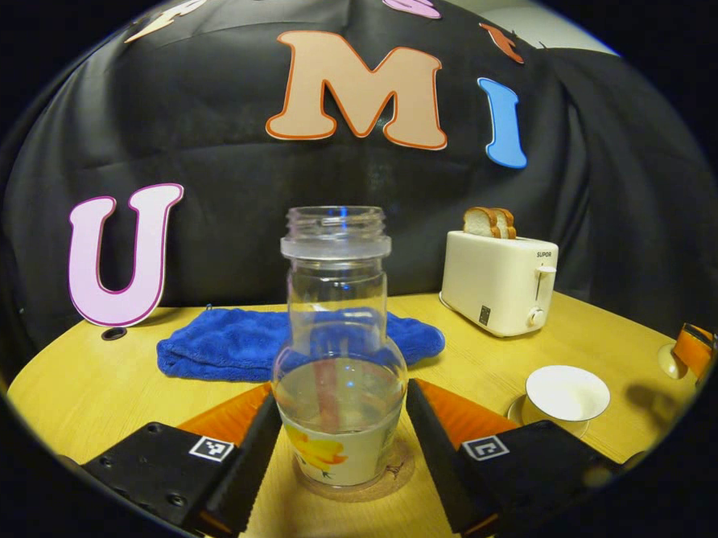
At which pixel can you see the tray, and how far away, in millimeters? Not visible.
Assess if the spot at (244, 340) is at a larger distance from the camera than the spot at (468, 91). No.
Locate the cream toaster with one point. (500, 283)
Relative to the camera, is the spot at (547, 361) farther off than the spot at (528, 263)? No.
